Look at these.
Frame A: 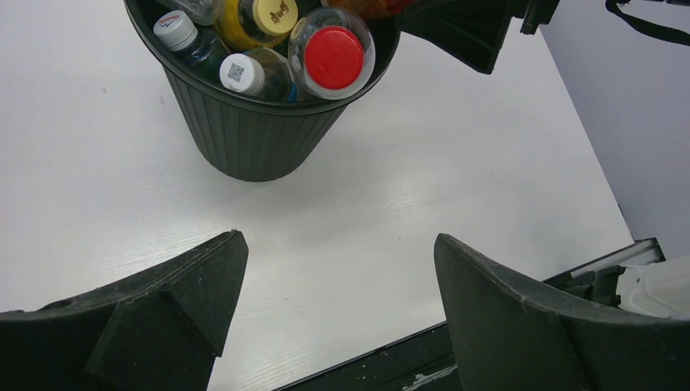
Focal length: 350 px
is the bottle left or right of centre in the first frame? left
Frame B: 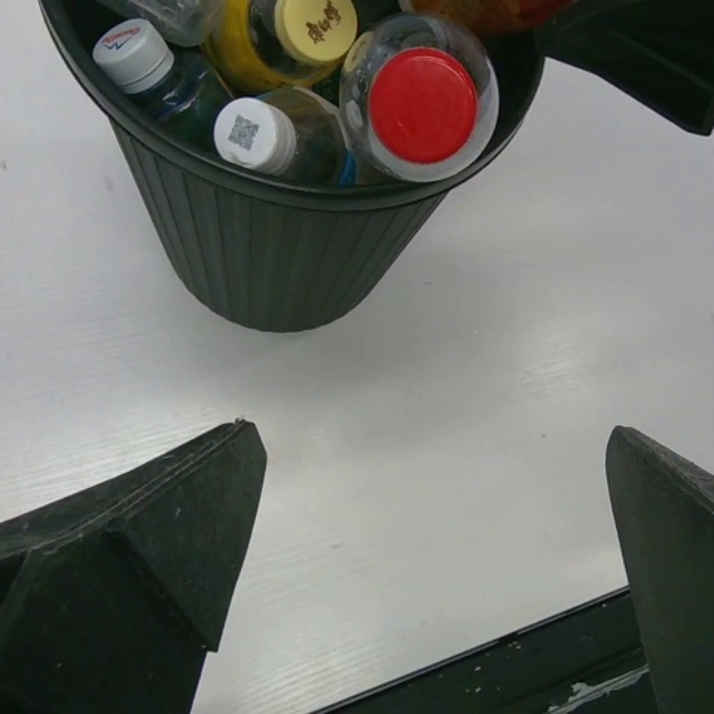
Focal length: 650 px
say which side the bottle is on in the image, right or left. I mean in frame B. left
